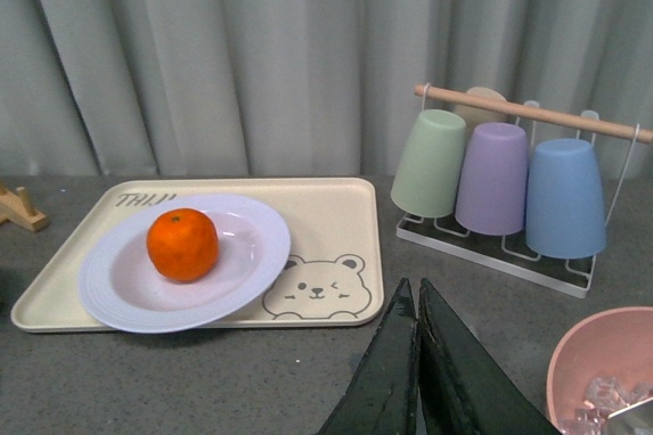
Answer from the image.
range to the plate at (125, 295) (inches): 18
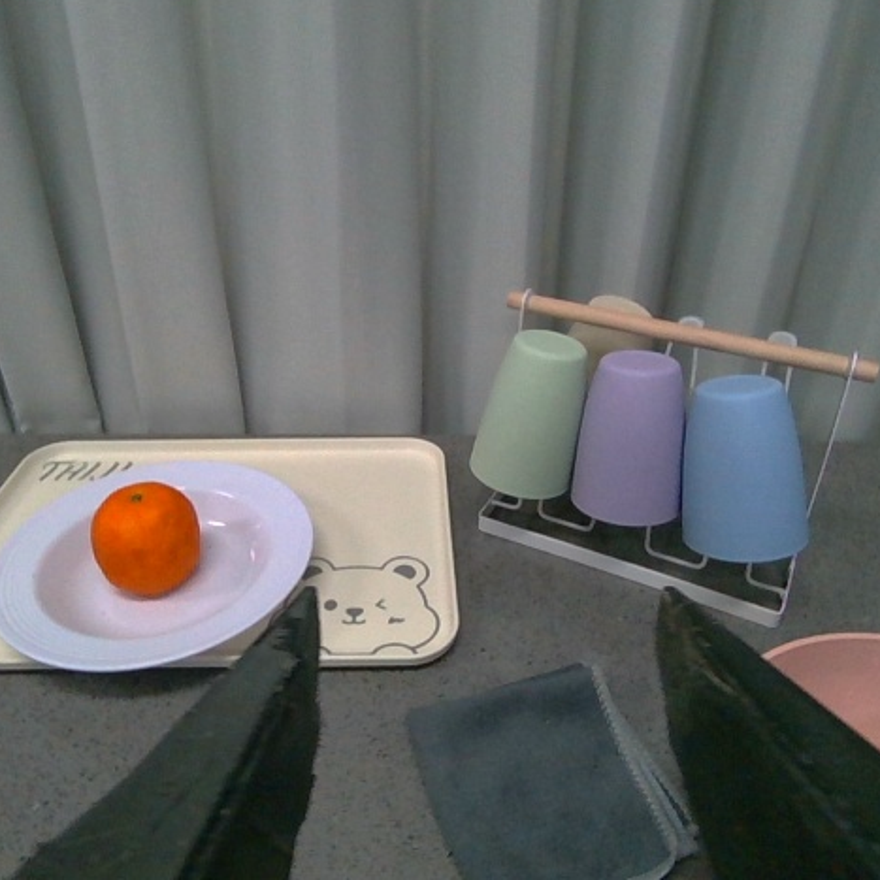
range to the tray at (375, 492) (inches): 26
